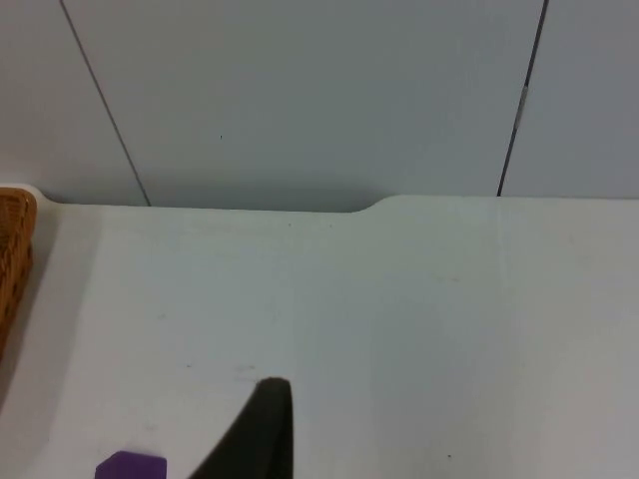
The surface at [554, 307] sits 56.2 cm from the camera.
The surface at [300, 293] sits 59.2 cm from the camera.
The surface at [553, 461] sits 47.7 cm from the camera.
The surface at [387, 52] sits 51.3 cm from the camera.
